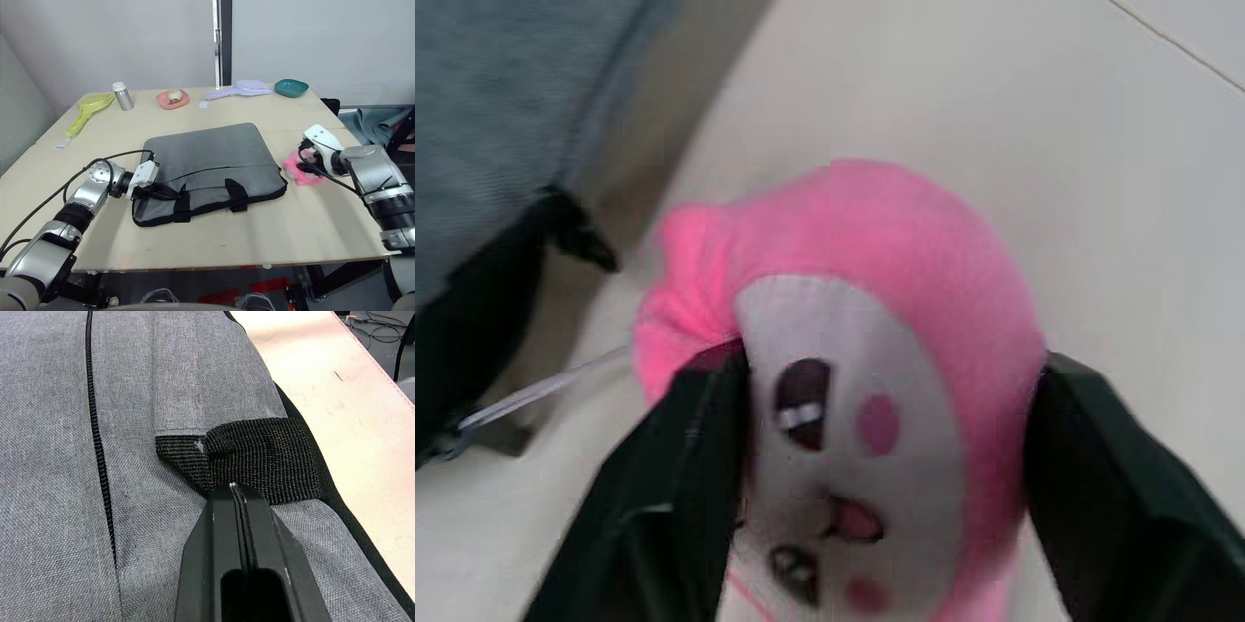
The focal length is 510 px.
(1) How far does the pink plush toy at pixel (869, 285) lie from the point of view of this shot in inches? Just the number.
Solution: 3.0
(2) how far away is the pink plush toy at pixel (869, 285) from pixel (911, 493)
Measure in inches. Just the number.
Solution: 1.2
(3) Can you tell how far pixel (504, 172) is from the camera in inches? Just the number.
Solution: 3.7
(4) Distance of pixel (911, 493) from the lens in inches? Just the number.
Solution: 2.9
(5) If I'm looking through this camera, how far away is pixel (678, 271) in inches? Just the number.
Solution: 3.8
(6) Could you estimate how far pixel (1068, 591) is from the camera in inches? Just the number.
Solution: 2.7
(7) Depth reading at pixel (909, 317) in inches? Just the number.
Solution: 2.9
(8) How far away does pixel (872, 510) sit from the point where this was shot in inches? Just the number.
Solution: 3.0
